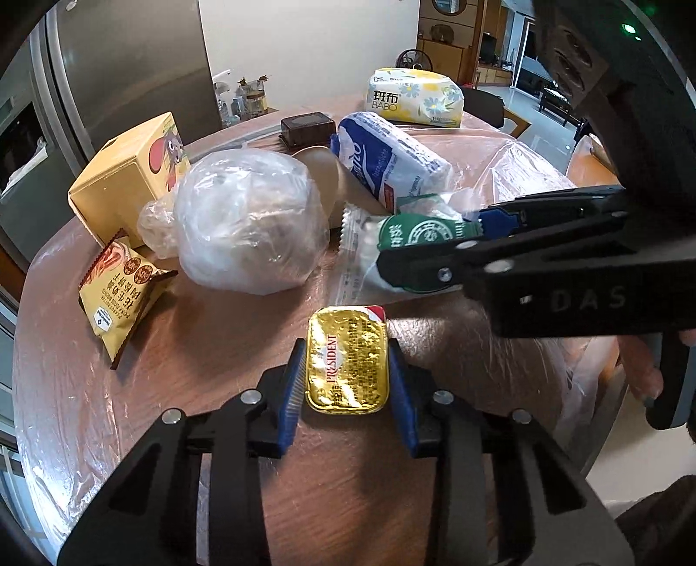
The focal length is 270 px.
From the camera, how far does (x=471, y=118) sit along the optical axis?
31.2 cm

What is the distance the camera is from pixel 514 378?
116mm

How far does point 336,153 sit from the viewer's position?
0.472 ft

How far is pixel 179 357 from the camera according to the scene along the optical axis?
0.402 feet

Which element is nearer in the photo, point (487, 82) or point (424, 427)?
point (424, 427)

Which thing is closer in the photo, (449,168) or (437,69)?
(449,168)

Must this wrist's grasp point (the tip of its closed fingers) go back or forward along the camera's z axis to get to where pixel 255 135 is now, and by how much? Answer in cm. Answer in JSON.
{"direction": "forward", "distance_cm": 13.0}

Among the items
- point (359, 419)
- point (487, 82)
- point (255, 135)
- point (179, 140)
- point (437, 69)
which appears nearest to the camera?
point (359, 419)

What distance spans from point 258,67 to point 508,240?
1.78 meters

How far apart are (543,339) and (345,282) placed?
0.13 m

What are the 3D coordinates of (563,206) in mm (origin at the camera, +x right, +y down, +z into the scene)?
(108, -38, 95)

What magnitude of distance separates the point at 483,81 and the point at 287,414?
5.34m

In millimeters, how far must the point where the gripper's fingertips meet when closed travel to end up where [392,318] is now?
31

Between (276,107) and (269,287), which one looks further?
(276,107)

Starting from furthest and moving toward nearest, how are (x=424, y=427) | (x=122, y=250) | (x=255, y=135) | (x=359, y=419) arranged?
1. (x=255, y=135)
2. (x=122, y=250)
3. (x=359, y=419)
4. (x=424, y=427)

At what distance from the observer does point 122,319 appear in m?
0.11

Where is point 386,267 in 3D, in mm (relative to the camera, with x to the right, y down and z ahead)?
(19, -8, 119)

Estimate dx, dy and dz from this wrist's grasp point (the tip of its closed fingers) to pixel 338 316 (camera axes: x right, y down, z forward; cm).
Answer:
(-0.2, -2.0, -1.1)

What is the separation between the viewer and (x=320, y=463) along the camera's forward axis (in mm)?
98

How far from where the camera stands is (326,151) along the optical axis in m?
0.14

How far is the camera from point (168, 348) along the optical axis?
125 mm

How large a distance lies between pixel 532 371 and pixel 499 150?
264 millimetres

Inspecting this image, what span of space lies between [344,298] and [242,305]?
5.7cm

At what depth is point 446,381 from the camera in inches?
4.64

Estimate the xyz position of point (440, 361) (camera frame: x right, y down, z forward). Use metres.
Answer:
(0.048, 0.038, 0.124)

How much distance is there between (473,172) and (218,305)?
9.52 inches

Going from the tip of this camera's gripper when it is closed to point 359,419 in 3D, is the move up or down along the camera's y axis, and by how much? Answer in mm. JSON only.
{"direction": "down", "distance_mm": 26}
